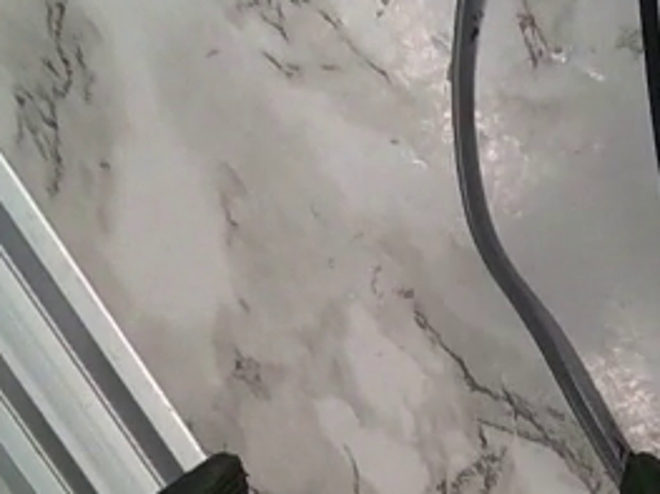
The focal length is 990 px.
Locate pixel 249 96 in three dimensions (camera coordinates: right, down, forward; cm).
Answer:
(-1.4, -2.6, 18.3)

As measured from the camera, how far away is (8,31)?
0.673 feet

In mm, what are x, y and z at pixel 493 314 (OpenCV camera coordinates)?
(29, 12, 172)

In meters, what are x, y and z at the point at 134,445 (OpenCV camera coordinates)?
(-0.044, 0.045, 0.227)

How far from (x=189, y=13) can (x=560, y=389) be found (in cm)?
9.4

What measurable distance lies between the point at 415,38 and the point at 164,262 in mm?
72

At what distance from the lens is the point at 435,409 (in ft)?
0.601

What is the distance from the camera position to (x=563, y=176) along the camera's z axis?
158 millimetres

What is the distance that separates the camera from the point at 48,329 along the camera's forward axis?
22.9 centimetres

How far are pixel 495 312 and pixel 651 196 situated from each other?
35 millimetres

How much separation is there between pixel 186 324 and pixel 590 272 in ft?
0.284

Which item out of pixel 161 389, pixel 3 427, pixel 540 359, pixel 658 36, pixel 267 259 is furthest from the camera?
pixel 3 427

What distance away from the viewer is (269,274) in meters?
0.193

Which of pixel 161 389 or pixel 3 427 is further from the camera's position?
pixel 3 427

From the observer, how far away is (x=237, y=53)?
0.595 ft

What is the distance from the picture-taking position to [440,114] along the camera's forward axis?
0.166m

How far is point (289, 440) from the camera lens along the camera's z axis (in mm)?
203

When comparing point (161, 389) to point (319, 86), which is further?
point (161, 389)

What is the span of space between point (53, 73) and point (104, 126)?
1.4 cm

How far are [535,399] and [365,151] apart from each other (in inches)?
2.09

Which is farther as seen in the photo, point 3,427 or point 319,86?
point 3,427

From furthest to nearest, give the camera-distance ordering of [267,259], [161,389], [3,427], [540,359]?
[3,427], [161,389], [267,259], [540,359]

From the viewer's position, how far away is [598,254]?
159mm
